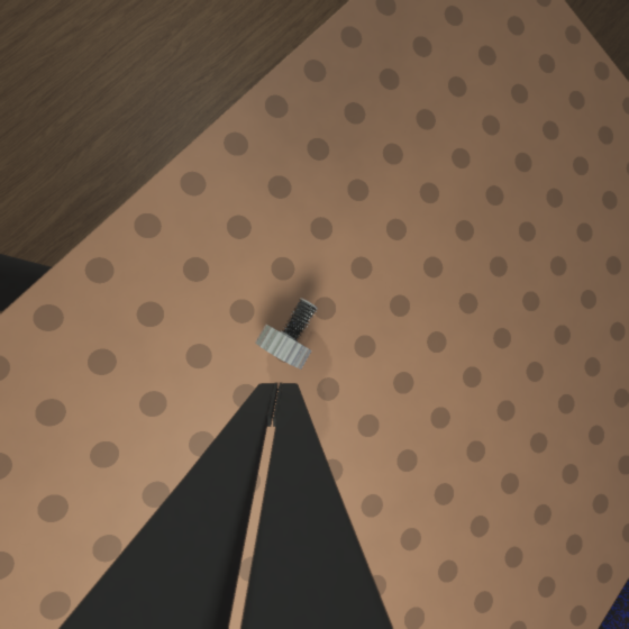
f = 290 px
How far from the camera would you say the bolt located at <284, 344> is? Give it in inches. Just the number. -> 9.2
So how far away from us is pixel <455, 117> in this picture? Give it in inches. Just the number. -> 12.6
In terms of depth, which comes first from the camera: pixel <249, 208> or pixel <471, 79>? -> pixel <249, 208>
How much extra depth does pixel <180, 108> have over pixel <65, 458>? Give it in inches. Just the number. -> 30.4
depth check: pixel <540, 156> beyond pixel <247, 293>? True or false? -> true
